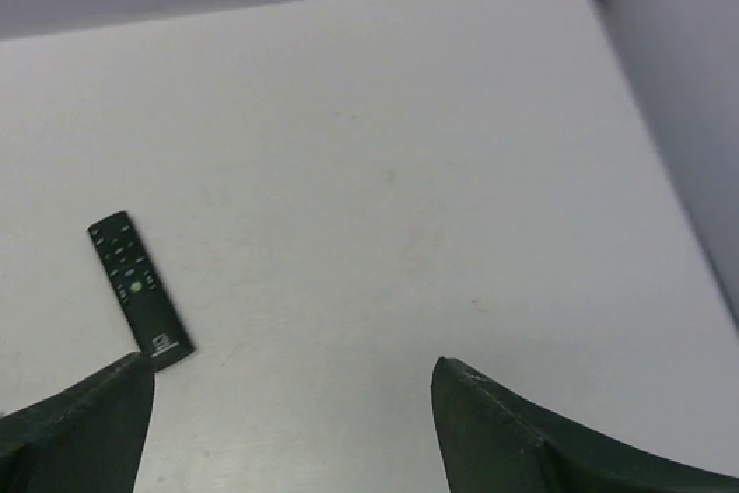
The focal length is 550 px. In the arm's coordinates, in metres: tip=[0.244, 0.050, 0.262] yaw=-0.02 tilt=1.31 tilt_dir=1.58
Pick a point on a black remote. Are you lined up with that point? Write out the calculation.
Black remote: pixel (158, 331)
Spot straight below the gripper: (331, 483)
Offset right in the picture ≈ -0.133 m
Offset up in the picture ≈ 0.113 m
Picture right, in the arm's axes = (cos(yaw), sin(yaw)) = (cos(-0.02), sin(-0.02)) = (1.000, -0.020)
Picture up, in the arm's axes = (-sin(yaw), cos(yaw)) = (0.020, 1.000)
Move = offset right × picture right + offset up × picture up = -0.133 × (1.000, -0.020) + 0.113 × (0.020, 1.000) = (-0.131, 0.116) m
Goal = tip + move = (0.244, 0.050) + (-0.131, 0.116) = (0.113, 0.166) m
Length of the move = √((-0.131)² + 0.116²) = 0.175 m
Lined up (within 0.02 m)? 0.175 ≥ 0.02, so no
